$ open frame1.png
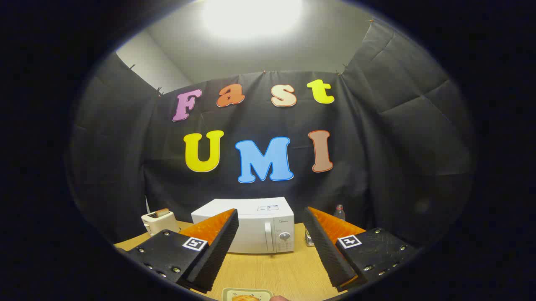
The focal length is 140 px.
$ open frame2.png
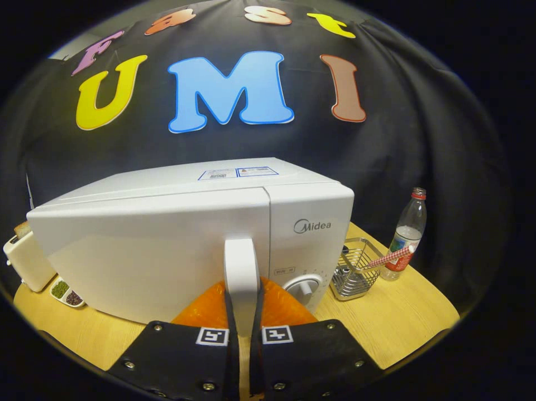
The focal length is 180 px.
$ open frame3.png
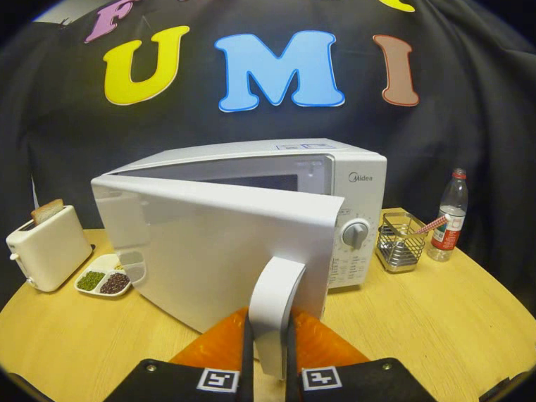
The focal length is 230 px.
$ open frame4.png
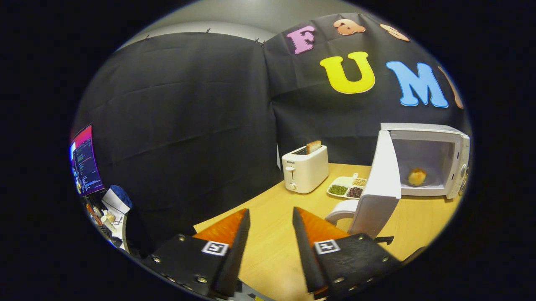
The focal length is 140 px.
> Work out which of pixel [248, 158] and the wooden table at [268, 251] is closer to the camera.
The wooden table at [268, 251] sits closer.
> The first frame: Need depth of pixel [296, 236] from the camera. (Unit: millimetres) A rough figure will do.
Roughly 590 millimeters from the viewpoint.
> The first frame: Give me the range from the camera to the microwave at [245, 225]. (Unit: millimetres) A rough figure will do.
Depth: 421 millimeters.
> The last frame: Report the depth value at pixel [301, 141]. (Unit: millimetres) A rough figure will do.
It's about 897 millimeters away.
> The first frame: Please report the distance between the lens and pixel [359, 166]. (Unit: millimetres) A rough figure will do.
Its depth is about 750 millimeters.
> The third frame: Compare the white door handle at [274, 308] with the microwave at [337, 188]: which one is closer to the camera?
Closer: the white door handle
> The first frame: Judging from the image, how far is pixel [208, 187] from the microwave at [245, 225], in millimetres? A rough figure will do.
Looks like 503 millimeters.
